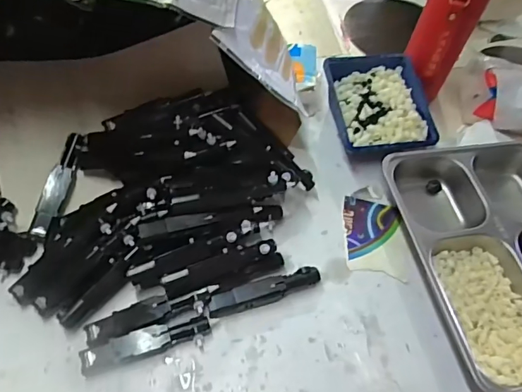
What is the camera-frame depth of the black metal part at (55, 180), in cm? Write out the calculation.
Opposite edges: (80, 133), (37, 237)
Real size across the line of sight ~ 12.1 cm
Apparent size = sqrt((80 - 37)**2 + (237 - 133)**2) = 113 px
Focal length ~ 460 px
Depth = focal length * real size / apparent size = 460 * 12.1 / 113 = 49.3 cm
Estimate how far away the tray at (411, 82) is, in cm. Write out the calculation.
Opposite edges: (361, 56), (382, 156)
Real size across the line of sight ~ 12.9 cm
Apparent size = sqrt((382 - 361)**2 + (156 - 56)**2) = 102 px
Depth = focal length * real size / apparent size = 460 * 12.9 / 102 = 58.2 cm
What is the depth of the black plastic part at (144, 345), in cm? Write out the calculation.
Opposite edges: (81, 364), (209, 321)
Real size across the line of sight ~ 12.7 cm
Apparent size = sqrt((209 - 81)**2 + (364 - 321)**2) = 135 px
Depth = focal length * real size / apparent size = 460 * 12.7 / 135 = 43.3 cm
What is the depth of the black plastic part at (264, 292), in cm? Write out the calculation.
Opposite edges: (207, 307), (320, 275)
Real size across the line of sight ~ 11.9 cm
Apparent size = sqrt((320 - 207)**2 + (307 - 275)**2) = 117 px
Depth = focal length * real size / apparent size = 460 * 11.9 / 117 = 46.8 cm
